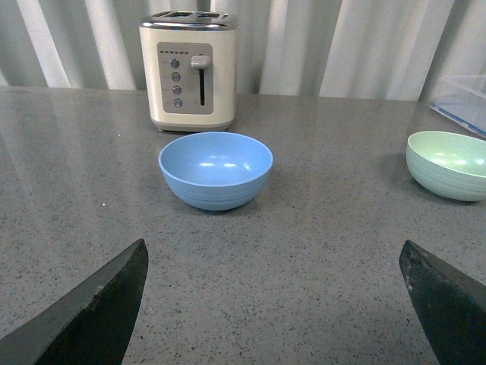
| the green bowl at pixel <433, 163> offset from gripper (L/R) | 0.223 m right |
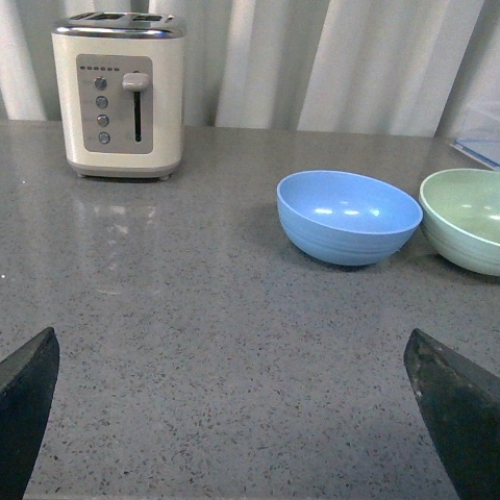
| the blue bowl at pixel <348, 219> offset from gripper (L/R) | 0.162 m right |
